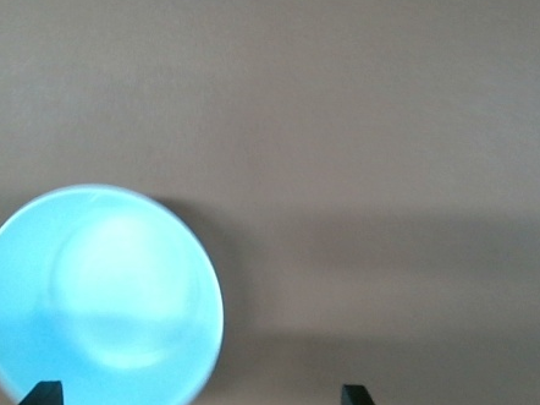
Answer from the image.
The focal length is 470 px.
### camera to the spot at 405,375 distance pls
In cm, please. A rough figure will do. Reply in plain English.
I'd say 26 cm.

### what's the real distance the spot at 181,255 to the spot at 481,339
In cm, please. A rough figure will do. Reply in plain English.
Looks like 17 cm.

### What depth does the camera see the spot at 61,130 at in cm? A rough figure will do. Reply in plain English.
The camera is 25 cm from the spot at 61,130.

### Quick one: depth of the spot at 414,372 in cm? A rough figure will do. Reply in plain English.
26 cm.

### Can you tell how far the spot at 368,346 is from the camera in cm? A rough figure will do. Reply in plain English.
About 26 cm.

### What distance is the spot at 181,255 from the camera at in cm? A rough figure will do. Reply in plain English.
I'd estimate 25 cm.

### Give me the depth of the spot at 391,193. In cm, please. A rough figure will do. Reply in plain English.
I'd say 25 cm.

